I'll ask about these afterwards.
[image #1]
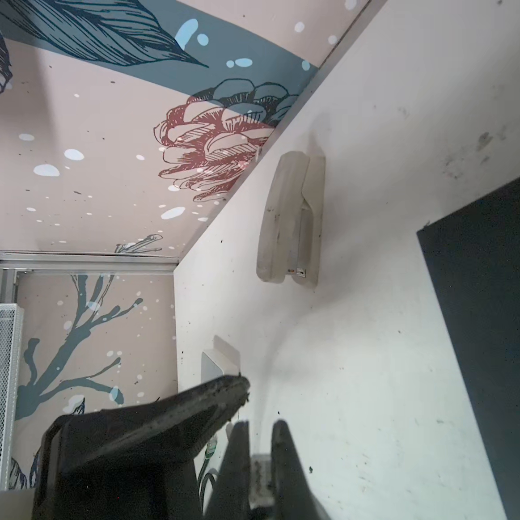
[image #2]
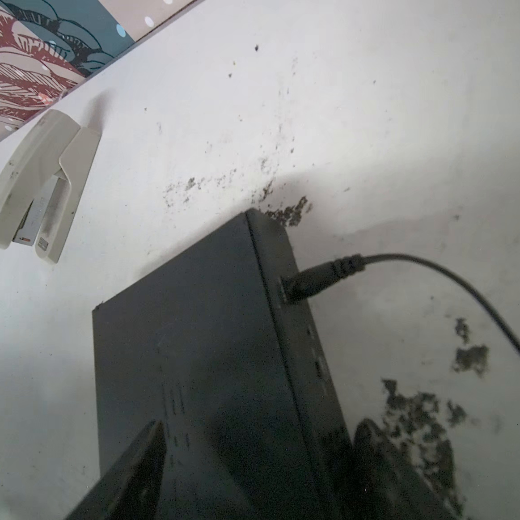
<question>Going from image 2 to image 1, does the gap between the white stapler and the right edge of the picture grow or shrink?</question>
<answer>Shrink.</answer>
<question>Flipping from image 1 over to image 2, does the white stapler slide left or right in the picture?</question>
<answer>Left.</answer>
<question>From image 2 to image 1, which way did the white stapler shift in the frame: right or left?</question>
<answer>Right.</answer>
